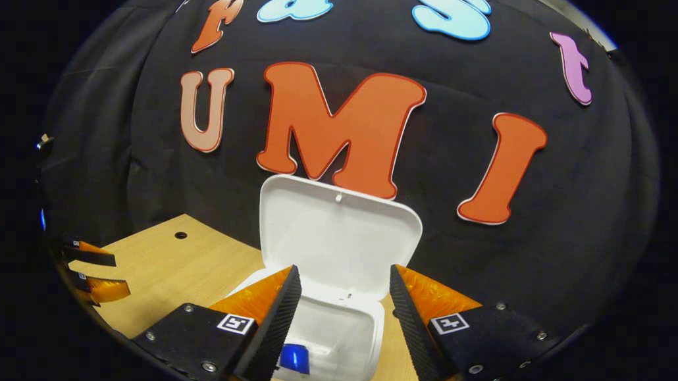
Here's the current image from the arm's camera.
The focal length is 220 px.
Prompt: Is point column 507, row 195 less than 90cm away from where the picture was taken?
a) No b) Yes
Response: b

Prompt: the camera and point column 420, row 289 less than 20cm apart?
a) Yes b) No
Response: a

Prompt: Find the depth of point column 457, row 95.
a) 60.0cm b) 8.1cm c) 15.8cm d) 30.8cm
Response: d

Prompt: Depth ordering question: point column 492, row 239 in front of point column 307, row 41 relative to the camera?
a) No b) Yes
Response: a

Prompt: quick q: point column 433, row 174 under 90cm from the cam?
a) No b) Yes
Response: b

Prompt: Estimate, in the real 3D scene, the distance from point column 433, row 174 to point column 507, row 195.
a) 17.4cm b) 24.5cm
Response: a

